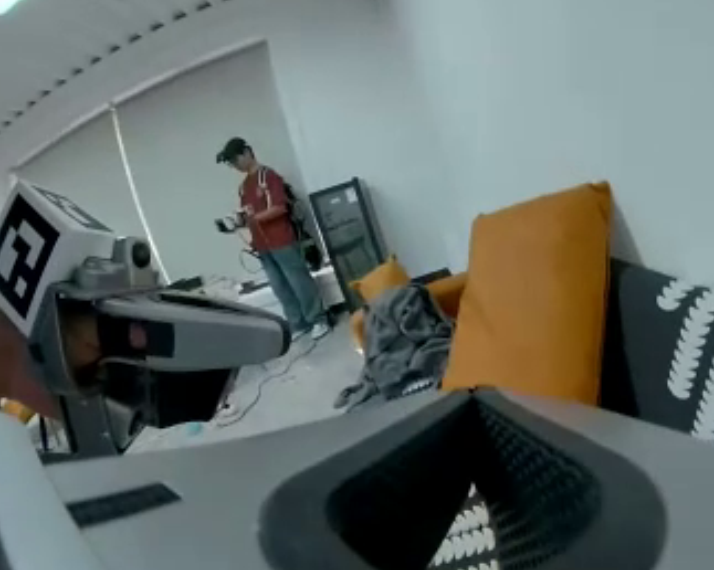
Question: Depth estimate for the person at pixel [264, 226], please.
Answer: Roughly 280.3 cm

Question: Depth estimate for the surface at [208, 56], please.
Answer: Roughly 260.4 cm

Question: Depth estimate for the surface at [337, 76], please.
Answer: Roughly 252.5 cm

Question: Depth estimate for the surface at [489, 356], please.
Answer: Roughly 61.5 cm

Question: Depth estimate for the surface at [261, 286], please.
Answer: Roughly 320.3 cm

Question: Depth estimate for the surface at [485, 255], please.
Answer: Roughly 68.0 cm

